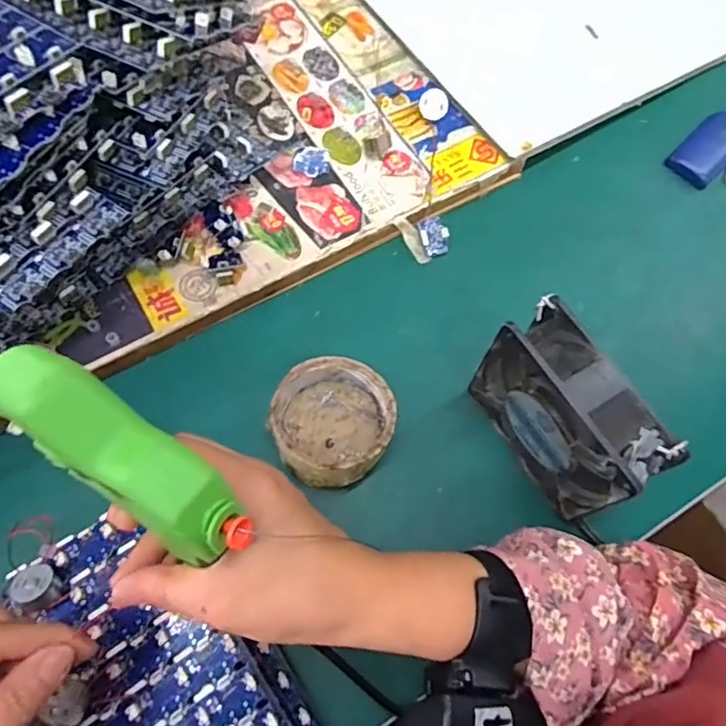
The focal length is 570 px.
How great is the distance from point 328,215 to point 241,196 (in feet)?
0.242

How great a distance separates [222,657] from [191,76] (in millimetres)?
380

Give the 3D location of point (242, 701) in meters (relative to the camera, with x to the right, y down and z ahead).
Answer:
(-0.068, 0.192, 0.325)

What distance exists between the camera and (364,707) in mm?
375

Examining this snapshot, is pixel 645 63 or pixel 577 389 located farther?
pixel 645 63

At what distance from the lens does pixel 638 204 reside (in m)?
0.519

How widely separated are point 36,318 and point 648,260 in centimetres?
49.5

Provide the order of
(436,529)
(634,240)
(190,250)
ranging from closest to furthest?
1. (436,529)
2. (190,250)
3. (634,240)

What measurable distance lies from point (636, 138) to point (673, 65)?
93mm

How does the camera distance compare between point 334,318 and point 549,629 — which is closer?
point 549,629

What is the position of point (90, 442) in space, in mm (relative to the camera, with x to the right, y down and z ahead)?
(-99, 29, 209)

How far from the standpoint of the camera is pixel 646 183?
1.726 feet

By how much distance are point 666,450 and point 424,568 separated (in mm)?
149

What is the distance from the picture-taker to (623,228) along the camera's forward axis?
1.676ft

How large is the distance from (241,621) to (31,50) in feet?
0.989

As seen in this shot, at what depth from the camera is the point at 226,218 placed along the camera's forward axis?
45.3 centimetres

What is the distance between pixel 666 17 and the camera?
1.929 ft

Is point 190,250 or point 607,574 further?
point 190,250

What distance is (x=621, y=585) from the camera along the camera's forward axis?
30.6cm

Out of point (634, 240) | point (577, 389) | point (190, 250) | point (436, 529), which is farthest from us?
point (634, 240)

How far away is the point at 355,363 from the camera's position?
406 mm

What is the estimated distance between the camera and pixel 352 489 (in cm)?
41.3

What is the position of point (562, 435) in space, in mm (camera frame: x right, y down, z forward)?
(122, 44, 349)
